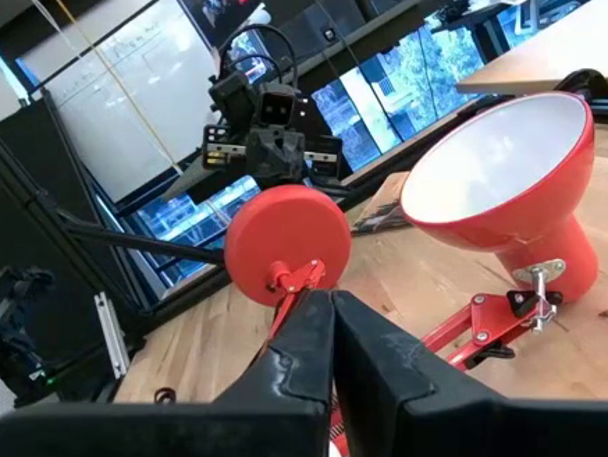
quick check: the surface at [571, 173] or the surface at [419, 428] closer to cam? The surface at [419, 428].
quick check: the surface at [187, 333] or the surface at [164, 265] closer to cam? The surface at [187, 333].
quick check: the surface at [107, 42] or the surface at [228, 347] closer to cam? The surface at [228, 347].
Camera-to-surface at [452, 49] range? Approximately 2.635 m.
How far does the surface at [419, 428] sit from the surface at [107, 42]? Approximately 3.142 m.
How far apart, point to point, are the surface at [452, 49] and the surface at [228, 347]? Approximately 2.565 m.
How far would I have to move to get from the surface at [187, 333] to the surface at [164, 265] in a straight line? Approximately 2.792 m.
